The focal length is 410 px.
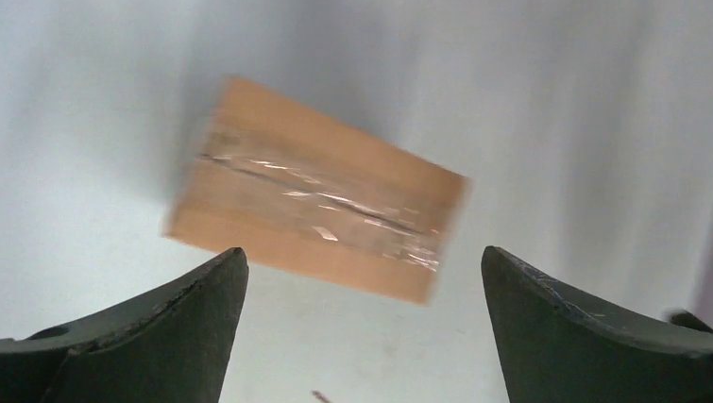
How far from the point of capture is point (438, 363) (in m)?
0.46

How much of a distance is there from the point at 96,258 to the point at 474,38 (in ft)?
1.30

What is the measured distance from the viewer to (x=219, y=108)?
0.741ft

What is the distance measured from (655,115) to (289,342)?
0.55 m

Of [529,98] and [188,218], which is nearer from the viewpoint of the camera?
[188,218]

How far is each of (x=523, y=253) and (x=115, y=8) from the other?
46.5 cm

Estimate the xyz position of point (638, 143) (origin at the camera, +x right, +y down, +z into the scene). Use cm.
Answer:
(37.9, -7.7, 52.8)

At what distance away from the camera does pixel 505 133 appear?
44.5 cm

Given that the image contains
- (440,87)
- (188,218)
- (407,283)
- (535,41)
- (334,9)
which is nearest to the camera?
(188,218)

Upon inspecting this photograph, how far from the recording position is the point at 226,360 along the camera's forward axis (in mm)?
127

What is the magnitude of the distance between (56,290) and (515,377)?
0.34 metres

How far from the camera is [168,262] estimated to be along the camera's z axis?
34.0 cm

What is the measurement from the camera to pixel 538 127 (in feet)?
1.51

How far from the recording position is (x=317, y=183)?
250 millimetres

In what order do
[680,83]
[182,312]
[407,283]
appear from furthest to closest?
[680,83] → [407,283] → [182,312]

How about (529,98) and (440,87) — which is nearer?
(440,87)

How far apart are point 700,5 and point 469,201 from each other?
0.44m

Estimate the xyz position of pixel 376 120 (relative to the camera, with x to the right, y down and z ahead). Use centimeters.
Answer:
(1.9, -7.7, 38.8)

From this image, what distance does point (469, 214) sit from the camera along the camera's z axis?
0.44 meters

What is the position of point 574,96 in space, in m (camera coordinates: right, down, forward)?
(0.261, -0.125, 0.475)

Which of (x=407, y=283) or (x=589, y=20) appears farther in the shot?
(x=589, y=20)

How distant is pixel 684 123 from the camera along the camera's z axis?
0.56 m

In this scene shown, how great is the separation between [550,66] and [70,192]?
0.48 meters
